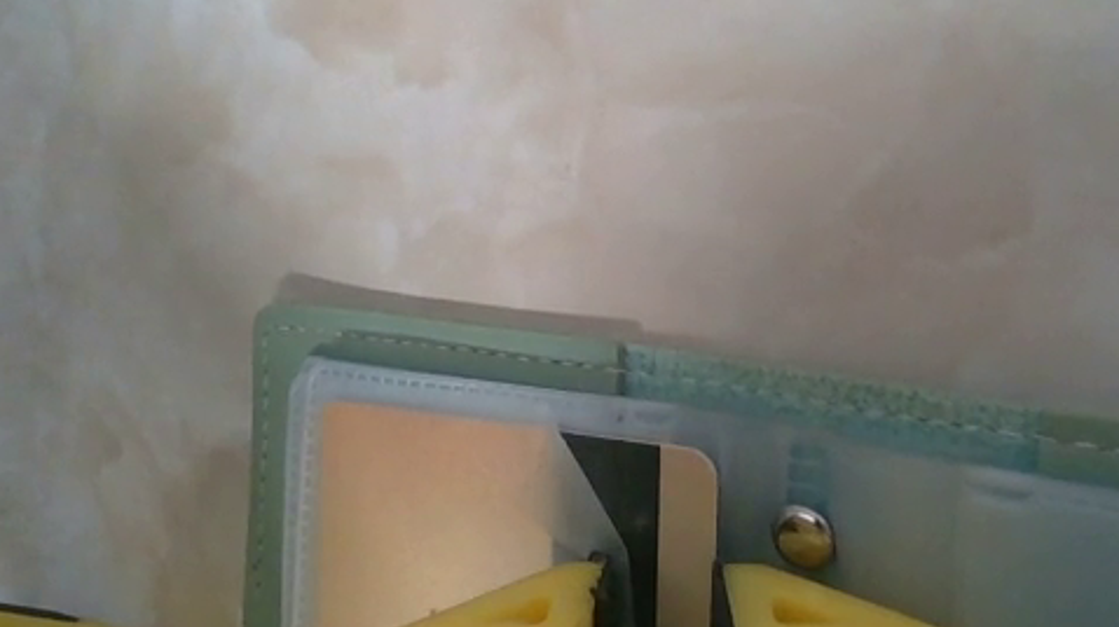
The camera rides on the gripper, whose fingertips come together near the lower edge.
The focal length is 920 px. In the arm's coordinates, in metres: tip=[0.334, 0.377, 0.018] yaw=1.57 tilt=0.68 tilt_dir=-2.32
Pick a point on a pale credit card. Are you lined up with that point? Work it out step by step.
Pale credit card: pixel (680, 511)
Where the gripper would land if lowered vertically: (688, 595)
Gap right in the picture ≈ -0.001 m
Gap up in the picture ≈ 0.009 m
Picture right, in the arm's axes = (cos(yaw), sin(yaw)) = (cos(1.57), sin(1.57)) = (0.001, 1.000)
Picture up, in the arm's axes = (-sin(yaw), cos(yaw)) = (-1.000, 0.001)
Move = gap right × picture right + gap up × picture up = -0.001 × (0.001, 1.000) + 0.009 × (-1.000, 0.001) = (-0.009, -0.001) m
Target = tip + move = (0.334, 0.377) + (-0.009, -0.001) = (0.325, 0.376) m
Distance to move = √((-0.009)² + (-0.001)²) = 0.009 m
Lined up (within 0.02 m)? 0.009 < 0.02, so yes
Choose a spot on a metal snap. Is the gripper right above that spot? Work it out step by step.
Metal snap: pixel (799, 534)
Where the gripper would land if lowered vertically: (688, 595)
Gap right in the picture ≈ 0.012 m
Gap up in the picture ≈ 0.008 m
Picture right, in the arm's axes = (cos(yaw), sin(yaw)) = (cos(1.57), sin(1.57)) = (0.001, 1.000)
Picture up, in the arm's axes = (-sin(yaw), cos(yaw)) = (-1.000, 0.001)
Move = gap right × picture right + gap up × picture up = 0.012 × (0.001, 1.000) + 0.008 × (-1.000, 0.001) = (-0.008, 0.012) m
Target = tip + move = (0.334, 0.377) + (-0.008, 0.012) = (0.326, 0.389) m
Distance to move = √((-0.008)² + 0.012²) = 0.014 m
Lined up (within 0.02 m)? 0.014 < 0.02, so yes
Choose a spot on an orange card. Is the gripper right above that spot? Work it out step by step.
Orange card: pixel (415, 511)
Where the gripper would land if lowered vertically: (688, 595)
Gap right in the picture ≈ -0.038 m
Gap up in the picture ≈ 0.004 m
Picture right, in the arm's axes = (cos(yaw), sin(yaw)) = (cos(1.57), sin(1.57)) = (0.001, 1.000)
Picture up, in the arm's axes = (-sin(yaw), cos(yaw)) = (-1.000, 0.001)
Move = gap right × picture right + gap up × picture up = -0.038 × (0.001, 1.000) + 0.004 × (-1.000, 0.001) = (-0.004, -0.038) m
Target = tip + move = (0.334, 0.377) + (-0.004, -0.038) = (0.330, 0.339) m
Distance to move = √((-0.004)² + (-0.038)²) = 0.038 m
Lined up (within 0.02 m)? 0.038 ≥ 0.02, so no
